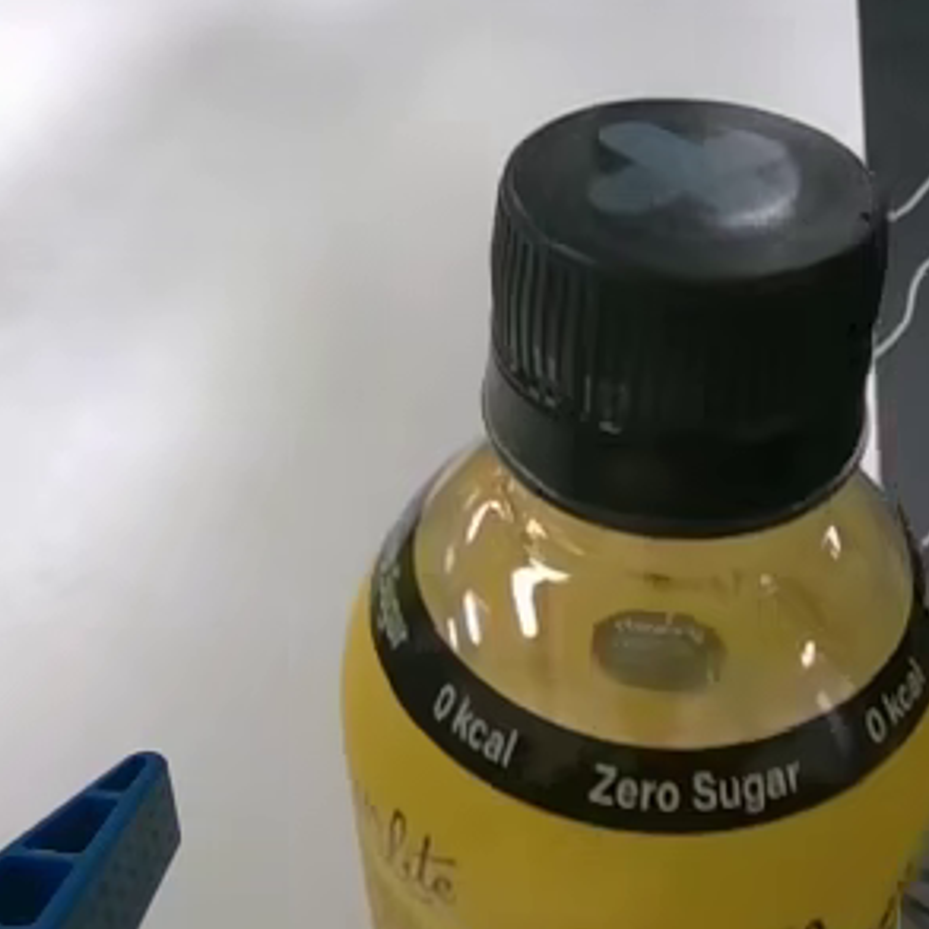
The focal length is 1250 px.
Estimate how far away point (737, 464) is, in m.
0.092
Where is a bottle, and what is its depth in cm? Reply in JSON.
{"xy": [645, 753], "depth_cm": 10.1}
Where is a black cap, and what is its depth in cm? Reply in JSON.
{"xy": [657, 315], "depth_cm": 8.6}
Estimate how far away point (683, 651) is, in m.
0.102
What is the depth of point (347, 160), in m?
0.518
